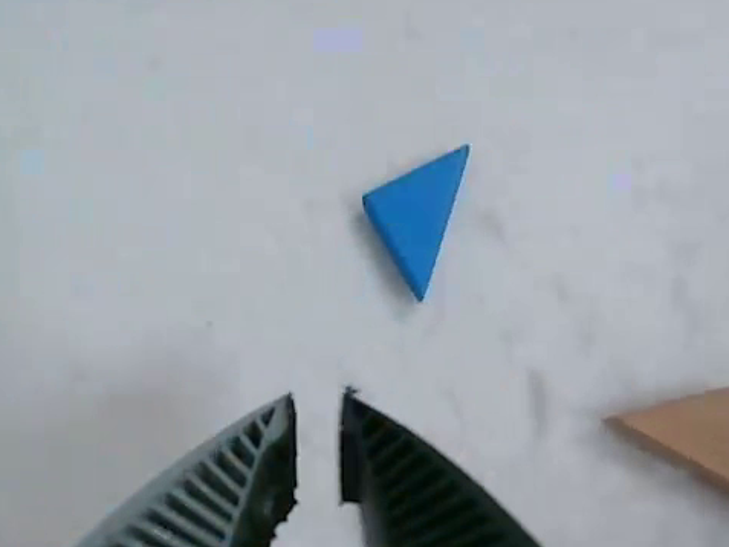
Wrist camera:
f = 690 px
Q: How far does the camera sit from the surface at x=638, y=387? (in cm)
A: 17.7
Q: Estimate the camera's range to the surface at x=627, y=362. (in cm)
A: 18.0
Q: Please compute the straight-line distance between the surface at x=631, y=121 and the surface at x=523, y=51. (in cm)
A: 3.8
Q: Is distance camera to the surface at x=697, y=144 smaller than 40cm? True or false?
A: True
